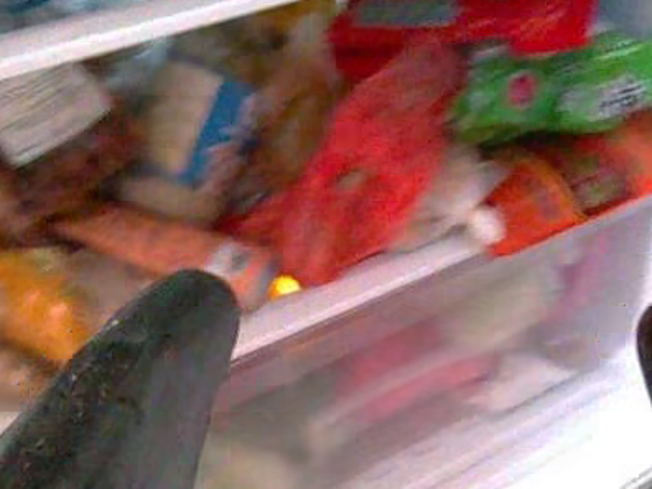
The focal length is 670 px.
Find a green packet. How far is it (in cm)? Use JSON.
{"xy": [568, 74], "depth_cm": 47.8}
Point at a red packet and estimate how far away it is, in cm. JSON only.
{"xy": [356, 181], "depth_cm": 45.4}
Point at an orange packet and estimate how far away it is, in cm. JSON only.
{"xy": [593, 172], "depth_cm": 51.0}
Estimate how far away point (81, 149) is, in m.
0.406
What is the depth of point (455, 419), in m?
0.668
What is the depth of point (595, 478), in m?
0.648
